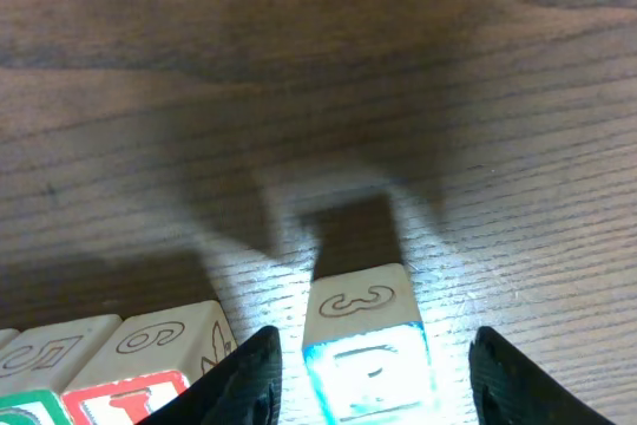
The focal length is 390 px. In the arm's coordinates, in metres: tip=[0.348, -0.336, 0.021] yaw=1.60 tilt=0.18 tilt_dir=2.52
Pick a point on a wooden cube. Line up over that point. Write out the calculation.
Wooden cube: at (363, 341)
Spot straight below the gripper: (369, 348)
Offset right in the image ≈ -0.001 m
Offset up in the image ≈ 0.004 m
Image right, in the arm's axes = (cos(yaw), sin(yaw)) = (cos(1.60), sin(1.60)) = (-0.029, 1.000)
Image up, in the arm's axes = (-sin(yaw), cos(yaw)) = (-1.000, -0.029)
Move = offset right × image right + offset up × image up = -0.001 × (-0.029, 1.000) + 0.004 × (-1.000, -0.029) = (-0.004, -0.001) m
New position = tip + move = (0.348, -0.336) + (-0.004, -0.001) = (0.344, -0.337) m
Distance to move = √((-0.004)² + (-0.001)²) = 0.004 m
Lined up before moving (within 0.02 m)? 0.004 < 0.02, so yes
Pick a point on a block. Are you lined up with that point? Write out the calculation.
Block: at (166, 346)
Spot straight below the gripper: (369, 348)
Offset right in the image ≈ -0.052 m
Offset up in the image ≈ -0.003 m
Image right, in the arm's axes = (cos(yaw), sin(yaw)) = (cos(1.60), sin(1.60)) = (-0.029, 1.000)
Image up, in the arm's axes = (-sin(yaw), cos(yaw)) = (-1.000, -0.029)
Move = offset right × image right + offset up × image up = -0.052 × (-0.029, 1.000) + (-0.003) × (-1.000, -0.029) = (0.005, -0.052) m
New position = tip + move = (0.348, -0.336) + (0.005, -0.052) = (0.353, -0.388) m
Distance to move = √(0.005² + (-0.052)²) = 0.052 m
Lined up (within 0.02 m)? 0.052 ≥ 0.02, so no
